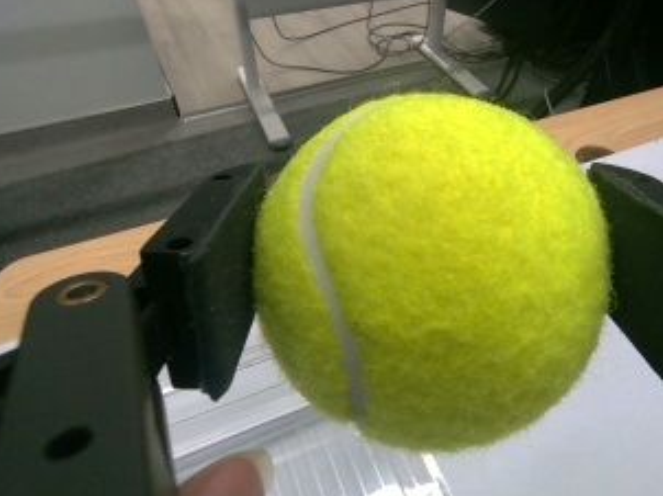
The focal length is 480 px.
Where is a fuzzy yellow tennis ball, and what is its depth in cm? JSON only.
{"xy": [431, 273], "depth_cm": 7.7}
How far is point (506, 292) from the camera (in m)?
0.08
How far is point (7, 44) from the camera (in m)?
1.37
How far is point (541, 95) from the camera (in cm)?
190.3
